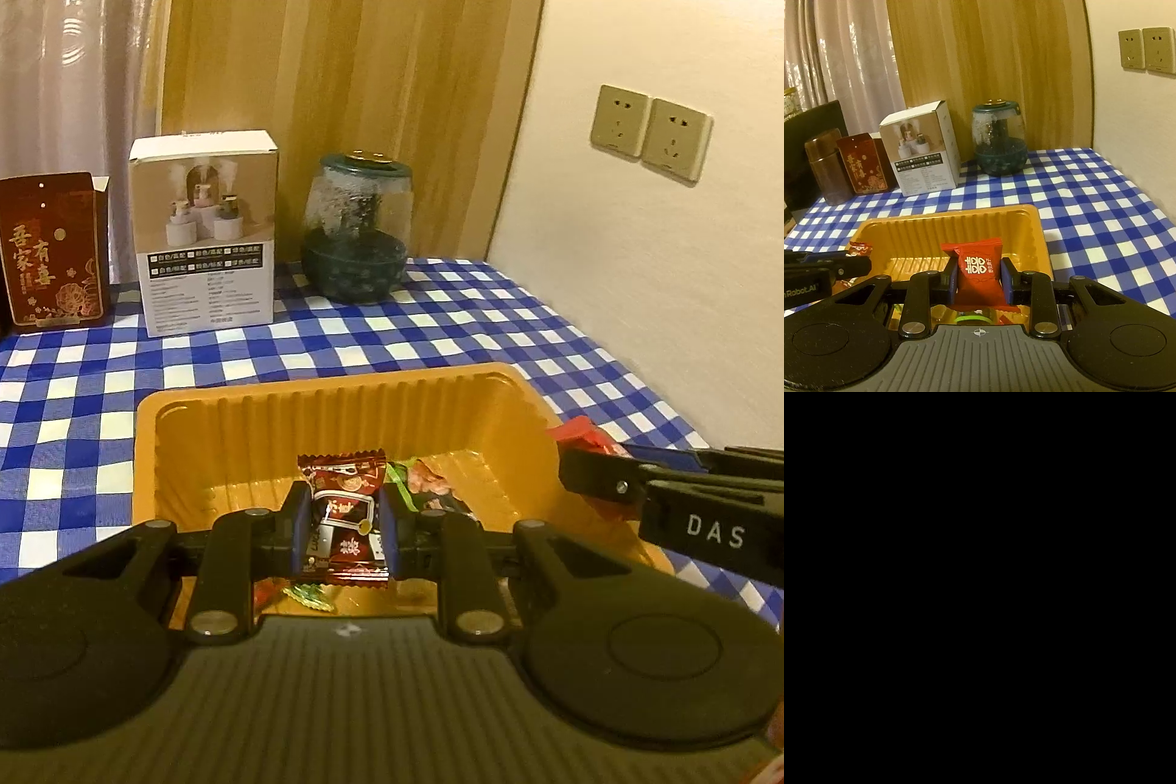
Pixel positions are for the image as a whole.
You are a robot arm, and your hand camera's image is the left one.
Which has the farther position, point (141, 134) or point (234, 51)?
point (141, 134)

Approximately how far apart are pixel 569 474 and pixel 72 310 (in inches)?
17.79

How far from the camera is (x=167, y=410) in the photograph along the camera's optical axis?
0.25 meters

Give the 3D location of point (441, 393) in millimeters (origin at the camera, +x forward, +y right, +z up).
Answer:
(327, 36, -1)

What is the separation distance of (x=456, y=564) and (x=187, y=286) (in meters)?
0.39

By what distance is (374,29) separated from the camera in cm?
41.9

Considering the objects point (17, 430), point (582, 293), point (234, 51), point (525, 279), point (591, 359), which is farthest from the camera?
point (525, 279)

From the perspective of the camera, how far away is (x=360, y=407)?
30.4 centimetres

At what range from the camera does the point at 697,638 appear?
4.9 centimetres

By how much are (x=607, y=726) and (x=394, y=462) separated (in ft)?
0.96

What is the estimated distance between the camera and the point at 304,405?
11.27 inches

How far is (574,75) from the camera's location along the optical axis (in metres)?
0.48

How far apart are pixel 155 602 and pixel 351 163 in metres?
0.47

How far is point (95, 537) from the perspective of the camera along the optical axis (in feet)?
0.75

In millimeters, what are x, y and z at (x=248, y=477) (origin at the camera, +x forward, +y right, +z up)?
(292, -96, -58)

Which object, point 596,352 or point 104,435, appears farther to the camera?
point 596,352

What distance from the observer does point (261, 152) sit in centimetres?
34.1
